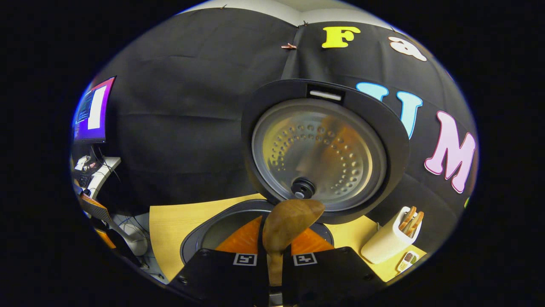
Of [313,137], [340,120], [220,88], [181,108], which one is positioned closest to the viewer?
[340,120]

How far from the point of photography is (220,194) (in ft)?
3.717

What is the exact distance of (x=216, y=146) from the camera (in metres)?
0.968

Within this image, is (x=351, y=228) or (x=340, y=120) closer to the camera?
(x=340, y=120)

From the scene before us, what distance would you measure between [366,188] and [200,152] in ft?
3.361

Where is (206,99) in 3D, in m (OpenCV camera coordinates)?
(-0.445, -0.440, 0.759)

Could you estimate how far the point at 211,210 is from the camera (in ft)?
1.334

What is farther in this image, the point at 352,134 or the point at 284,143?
the point at 284,143

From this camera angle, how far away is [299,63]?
0.648m

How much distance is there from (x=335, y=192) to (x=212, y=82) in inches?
37.44

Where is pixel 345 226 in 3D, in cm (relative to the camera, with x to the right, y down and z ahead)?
(30.4, 33.1, 44.8)

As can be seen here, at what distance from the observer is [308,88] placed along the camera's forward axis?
13.4 cm

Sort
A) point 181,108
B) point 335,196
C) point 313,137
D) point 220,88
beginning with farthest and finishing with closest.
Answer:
1. point 220,88
2. point 181,108
3. point 335,196
4. point 313,137

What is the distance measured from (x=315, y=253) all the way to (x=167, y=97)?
98.0 cm

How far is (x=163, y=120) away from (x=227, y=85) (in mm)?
506

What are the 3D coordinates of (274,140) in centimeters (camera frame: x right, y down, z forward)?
(0.2, -3.1, 22.1)

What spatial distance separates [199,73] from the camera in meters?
0.616

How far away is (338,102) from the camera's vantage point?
12.5cm

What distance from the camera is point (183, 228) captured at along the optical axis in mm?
319

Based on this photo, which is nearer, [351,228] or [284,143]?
[284,143]

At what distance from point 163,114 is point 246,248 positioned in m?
0.945

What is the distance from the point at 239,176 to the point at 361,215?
1.090m

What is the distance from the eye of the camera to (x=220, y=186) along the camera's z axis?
1.112m
